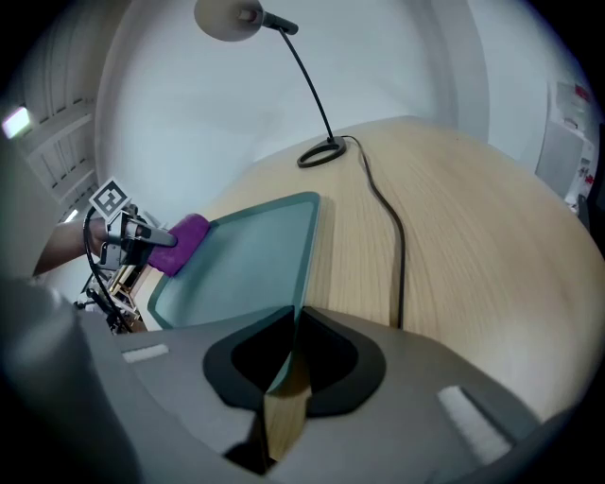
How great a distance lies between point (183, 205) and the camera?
110.8 centimetres

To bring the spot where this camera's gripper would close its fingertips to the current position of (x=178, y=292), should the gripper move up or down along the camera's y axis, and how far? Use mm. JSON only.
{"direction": "down", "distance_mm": 35}

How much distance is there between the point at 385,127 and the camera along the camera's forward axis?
388mm

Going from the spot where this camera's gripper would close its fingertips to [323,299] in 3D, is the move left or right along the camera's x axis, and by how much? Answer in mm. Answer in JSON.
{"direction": "right", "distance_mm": 23}

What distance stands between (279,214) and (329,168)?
6.29 inches

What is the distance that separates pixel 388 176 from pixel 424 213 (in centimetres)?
9.3

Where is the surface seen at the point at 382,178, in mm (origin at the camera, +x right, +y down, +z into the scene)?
(116, -93, 184)

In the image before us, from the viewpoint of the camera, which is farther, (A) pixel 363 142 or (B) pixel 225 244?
(A) pixel 363 142

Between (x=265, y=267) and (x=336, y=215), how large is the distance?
0.104 meters

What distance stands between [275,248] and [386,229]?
0.121 m

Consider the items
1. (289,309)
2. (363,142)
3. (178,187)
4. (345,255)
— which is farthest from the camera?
(178,187)

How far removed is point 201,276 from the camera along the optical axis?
0.624 feet

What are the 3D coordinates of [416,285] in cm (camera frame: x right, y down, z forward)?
(8.0, 3.1, 8.3)

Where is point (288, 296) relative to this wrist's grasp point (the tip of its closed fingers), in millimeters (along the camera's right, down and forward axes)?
(-7, -1, 22)

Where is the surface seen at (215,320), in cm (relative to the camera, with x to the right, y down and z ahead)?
(-10.1, 9.1, 13.6)

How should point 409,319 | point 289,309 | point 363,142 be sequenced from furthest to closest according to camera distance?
1. point 363,142
2. point 289,309
3. point 409,319

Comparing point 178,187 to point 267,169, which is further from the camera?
point 178,187

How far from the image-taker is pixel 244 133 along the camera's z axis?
2.272 ft

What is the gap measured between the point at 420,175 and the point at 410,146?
13.6 centimetres

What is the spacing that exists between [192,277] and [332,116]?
0.822 metres

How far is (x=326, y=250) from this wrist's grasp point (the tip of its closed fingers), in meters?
0.062

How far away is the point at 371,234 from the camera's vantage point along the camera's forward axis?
129 millimetres

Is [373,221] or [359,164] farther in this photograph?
[359,164]

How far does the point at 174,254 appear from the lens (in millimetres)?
233

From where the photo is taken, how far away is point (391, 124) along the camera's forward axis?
39.6 cm

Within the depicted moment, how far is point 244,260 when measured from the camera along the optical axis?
0.175 metres

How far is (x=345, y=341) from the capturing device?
0.060 metres
